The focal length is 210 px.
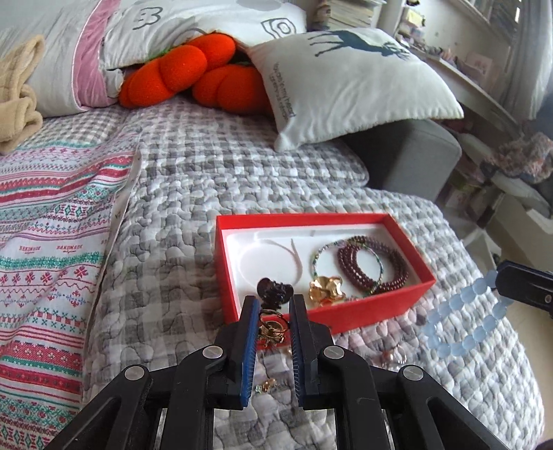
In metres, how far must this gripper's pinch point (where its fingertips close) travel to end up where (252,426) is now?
0.10

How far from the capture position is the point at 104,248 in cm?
25.1

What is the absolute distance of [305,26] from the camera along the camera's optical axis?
684 millimetres

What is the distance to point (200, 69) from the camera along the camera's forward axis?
0.53 m

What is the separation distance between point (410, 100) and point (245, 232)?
408 mm

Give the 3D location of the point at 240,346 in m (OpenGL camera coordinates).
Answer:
(-0.013, -0.039, -0.081)

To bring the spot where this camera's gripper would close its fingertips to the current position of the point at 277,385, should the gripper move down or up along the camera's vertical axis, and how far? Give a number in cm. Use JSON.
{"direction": "down", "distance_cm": 7.7}

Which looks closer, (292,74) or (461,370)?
(461,370)

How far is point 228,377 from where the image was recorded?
0.07 meters

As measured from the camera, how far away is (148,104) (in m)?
0.55

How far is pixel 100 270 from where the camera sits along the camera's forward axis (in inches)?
9.06

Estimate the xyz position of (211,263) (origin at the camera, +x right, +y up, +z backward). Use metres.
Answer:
(-0.063, -0.029, -0.233)

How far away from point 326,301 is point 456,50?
158.5 cm

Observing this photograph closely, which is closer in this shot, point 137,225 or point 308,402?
point 308,402

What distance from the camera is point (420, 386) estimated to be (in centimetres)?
5.6

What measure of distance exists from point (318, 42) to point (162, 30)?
470 millimetres

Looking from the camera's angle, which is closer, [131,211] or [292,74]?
[131,211]

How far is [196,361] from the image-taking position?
71 mm

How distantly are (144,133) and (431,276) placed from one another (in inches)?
20.40

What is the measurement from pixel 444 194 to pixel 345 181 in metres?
1.12

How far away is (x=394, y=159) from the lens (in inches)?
17.02

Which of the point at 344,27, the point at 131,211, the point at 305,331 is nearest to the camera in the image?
the point at 305,331

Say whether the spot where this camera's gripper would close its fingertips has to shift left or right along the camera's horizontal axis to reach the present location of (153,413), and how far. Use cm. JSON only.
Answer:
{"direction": "left", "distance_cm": 3.8}

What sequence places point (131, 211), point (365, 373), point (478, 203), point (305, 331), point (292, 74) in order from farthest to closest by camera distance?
point (478, 203) → point (292, 74) → point (131, 211) → point (305, 331) → point (365, 373)

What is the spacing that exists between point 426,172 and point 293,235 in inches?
15.36

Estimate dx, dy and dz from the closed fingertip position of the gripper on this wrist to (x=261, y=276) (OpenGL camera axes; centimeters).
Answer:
(-1.2, 0.1, -6.4)

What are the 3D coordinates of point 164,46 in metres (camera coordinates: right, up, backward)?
(-0.328, 0.540, -0.535)
